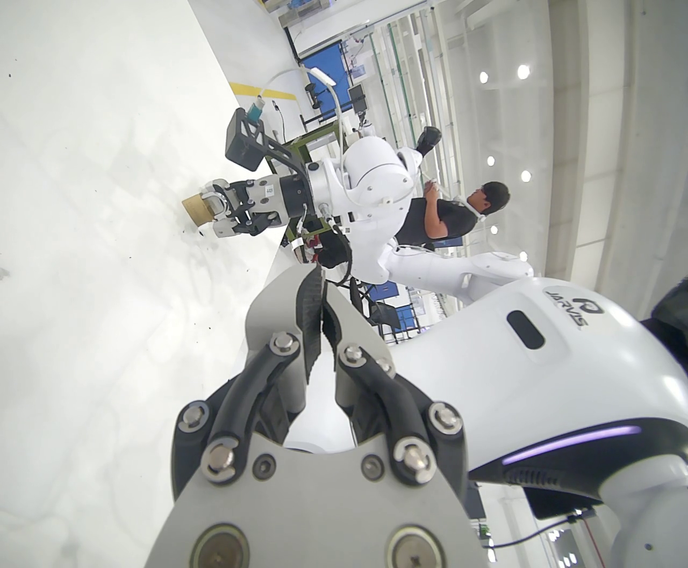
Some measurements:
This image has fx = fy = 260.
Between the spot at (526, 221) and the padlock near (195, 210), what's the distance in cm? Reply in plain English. The estimated distance from the padlock near (195, 210) to the spot at (526, 221) is 569.2cm.
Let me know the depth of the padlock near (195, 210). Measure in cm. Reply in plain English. The camera sees the padlock near (195, 210) at a depth of 36.6cm.
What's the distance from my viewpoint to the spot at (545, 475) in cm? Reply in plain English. The camera is separated from the spot at (545, 475) by 27.5cm.
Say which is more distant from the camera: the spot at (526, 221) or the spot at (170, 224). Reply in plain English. When the spot at (526, 221) and the spot at (170, 224) are compared by camera distance, the farther is the spot at (526, 221).
